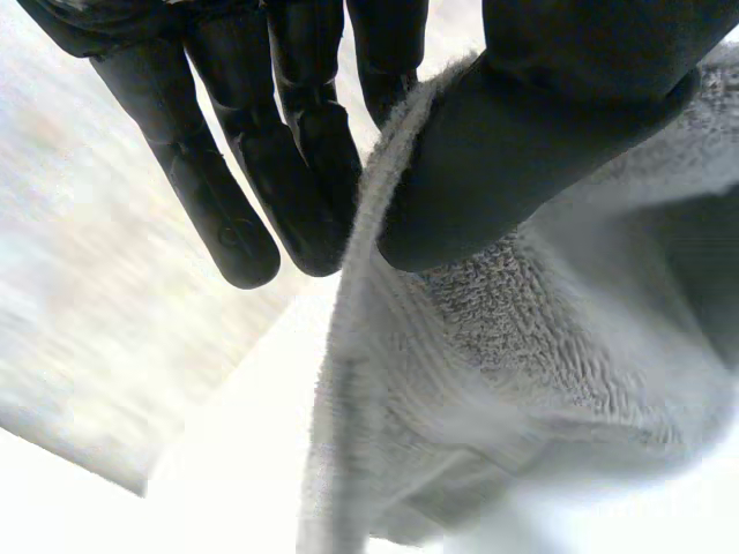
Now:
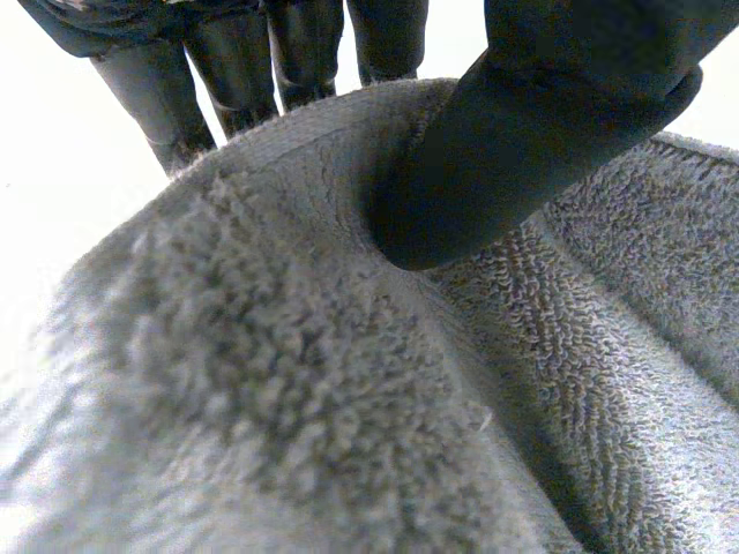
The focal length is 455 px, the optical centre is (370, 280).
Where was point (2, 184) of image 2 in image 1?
out of view
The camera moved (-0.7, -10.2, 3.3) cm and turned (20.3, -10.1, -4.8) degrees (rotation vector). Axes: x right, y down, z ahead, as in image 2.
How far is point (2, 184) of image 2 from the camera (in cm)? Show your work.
Same point in image 1: out of view, so can't triangulate
Depth by eye ~ 57.9 cm
